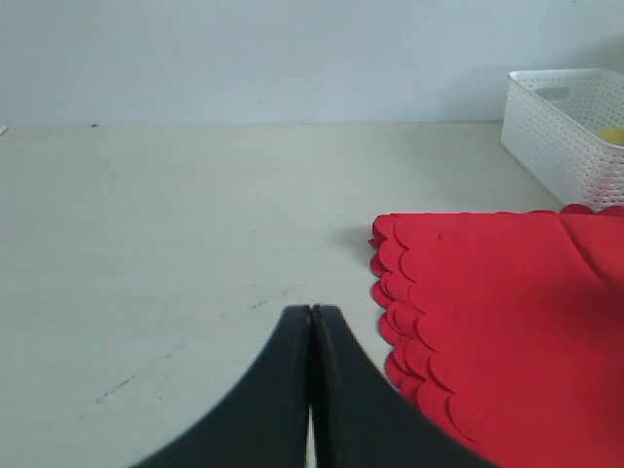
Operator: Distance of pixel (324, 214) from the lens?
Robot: ~50.1 cm
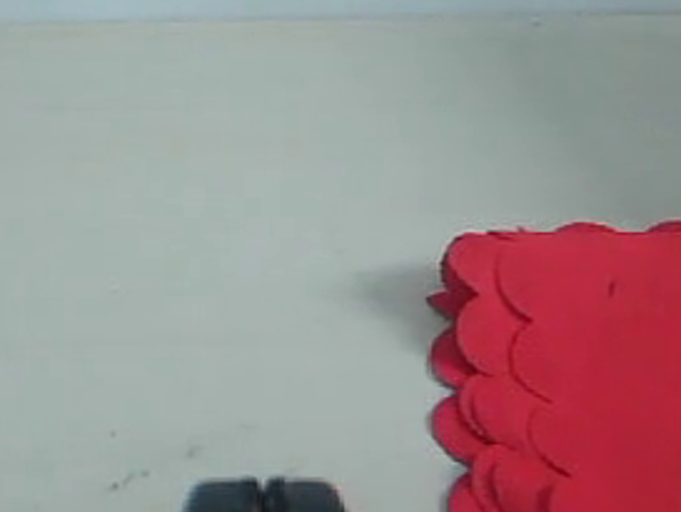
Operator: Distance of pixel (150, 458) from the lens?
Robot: ~39.9 cm
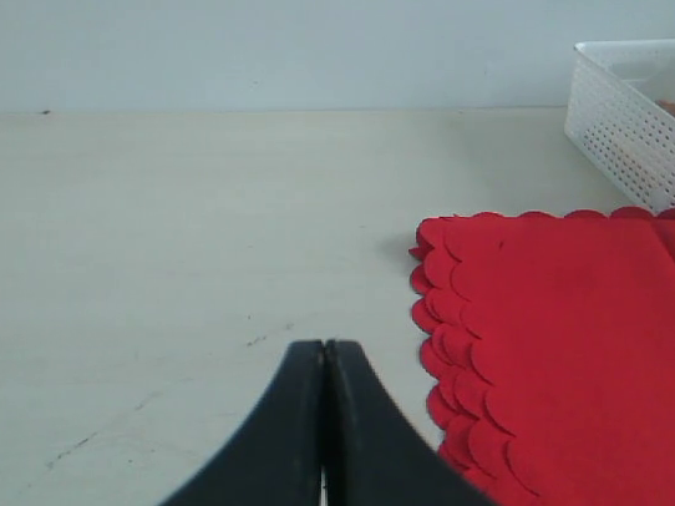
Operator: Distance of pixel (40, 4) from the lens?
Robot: ~58.4 cm
